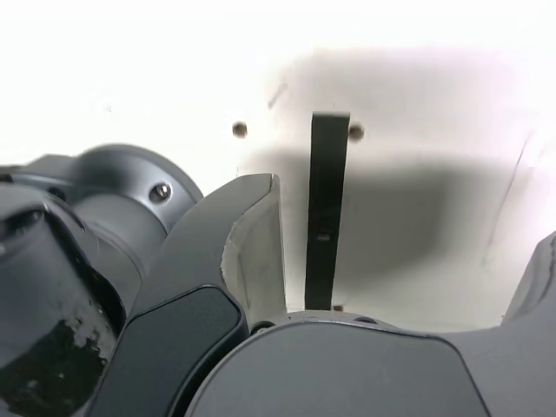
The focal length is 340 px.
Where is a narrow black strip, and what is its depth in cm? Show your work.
Position in the image: (327, 208)
Endpoints: (308, 211), (341, 212)
Apparent size = sqrt((341 - 308)**2 + (212 - 211)**2) = 33 px
Real size ~ 2.0 cm
Distance from the camera = focal length * real size / apparent size = 340 * 2.0 / 33 = 20.6 cm
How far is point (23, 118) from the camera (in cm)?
20.6
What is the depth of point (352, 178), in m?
0.198
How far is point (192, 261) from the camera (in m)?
0.080
